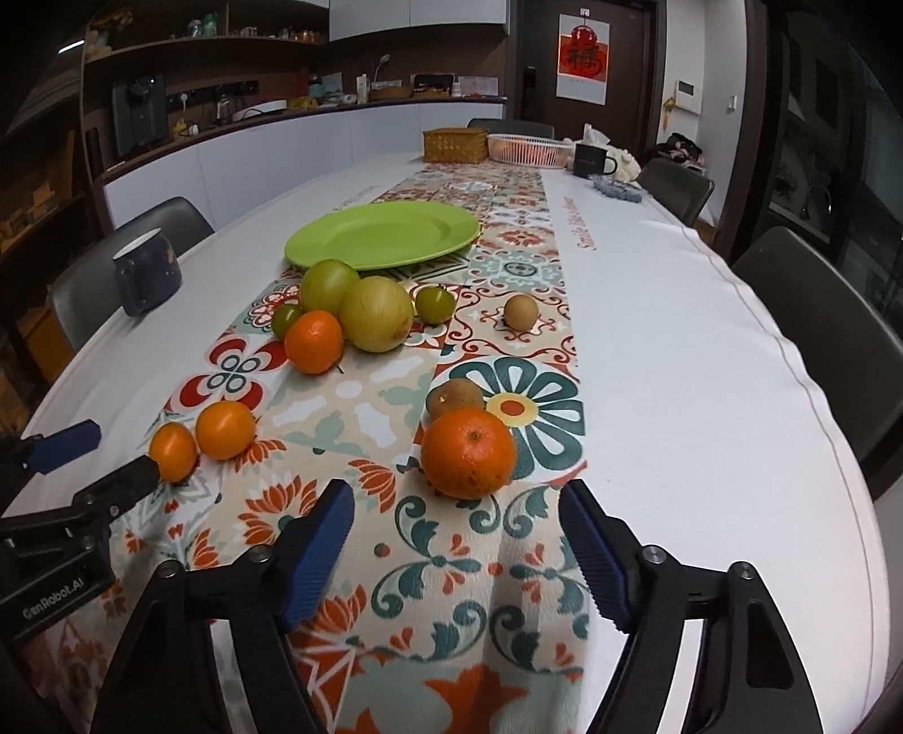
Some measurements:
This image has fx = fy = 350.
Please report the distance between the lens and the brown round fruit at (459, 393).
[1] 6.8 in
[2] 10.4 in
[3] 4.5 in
1
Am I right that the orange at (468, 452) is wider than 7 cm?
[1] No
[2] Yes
1
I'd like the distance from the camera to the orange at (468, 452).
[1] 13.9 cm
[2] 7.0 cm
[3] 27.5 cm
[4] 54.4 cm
1
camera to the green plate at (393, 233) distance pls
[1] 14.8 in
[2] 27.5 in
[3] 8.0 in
1
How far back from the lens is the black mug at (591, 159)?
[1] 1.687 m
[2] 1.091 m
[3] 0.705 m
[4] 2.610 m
3
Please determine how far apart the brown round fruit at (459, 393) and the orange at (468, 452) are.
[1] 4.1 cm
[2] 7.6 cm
1
